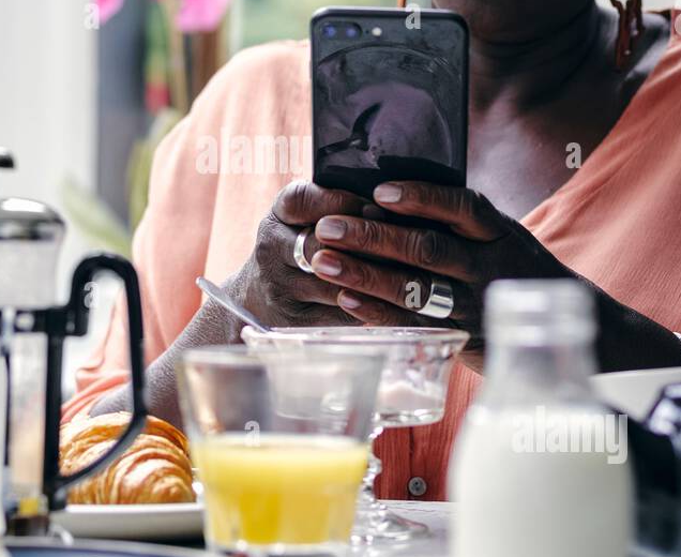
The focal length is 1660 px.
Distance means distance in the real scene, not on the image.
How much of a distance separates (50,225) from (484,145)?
1011 mm

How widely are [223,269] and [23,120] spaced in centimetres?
118

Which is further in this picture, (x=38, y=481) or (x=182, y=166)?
(x=182, y=166)

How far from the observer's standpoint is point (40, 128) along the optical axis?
9.46 feet

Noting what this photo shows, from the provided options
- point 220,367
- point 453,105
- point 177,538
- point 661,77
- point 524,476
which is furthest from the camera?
point 661,77

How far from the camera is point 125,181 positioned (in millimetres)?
3018

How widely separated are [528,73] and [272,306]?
0.58 metres

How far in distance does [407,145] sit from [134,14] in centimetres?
187

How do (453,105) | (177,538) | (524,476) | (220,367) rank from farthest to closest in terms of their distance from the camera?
(453,105) → (177,538) → (220,367) → (524,476)

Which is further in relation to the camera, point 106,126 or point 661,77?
point 106,126

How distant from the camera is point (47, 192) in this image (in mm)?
2883

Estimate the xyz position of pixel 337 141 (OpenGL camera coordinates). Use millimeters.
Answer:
(-2, 106, -1287)

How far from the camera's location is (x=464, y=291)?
1344 millimetres

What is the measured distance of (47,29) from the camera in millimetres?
2861

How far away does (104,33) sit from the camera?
2.95m

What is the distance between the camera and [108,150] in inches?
117

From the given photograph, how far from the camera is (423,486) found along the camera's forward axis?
5.23 feet

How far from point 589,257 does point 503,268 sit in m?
0.38

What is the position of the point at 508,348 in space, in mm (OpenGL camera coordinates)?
(71, -30, -709)

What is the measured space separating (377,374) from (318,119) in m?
0.42

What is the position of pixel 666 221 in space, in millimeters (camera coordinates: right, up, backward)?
(331, 59, -1700)

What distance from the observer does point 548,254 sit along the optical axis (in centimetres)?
136

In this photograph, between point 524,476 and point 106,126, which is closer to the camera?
point 524,476
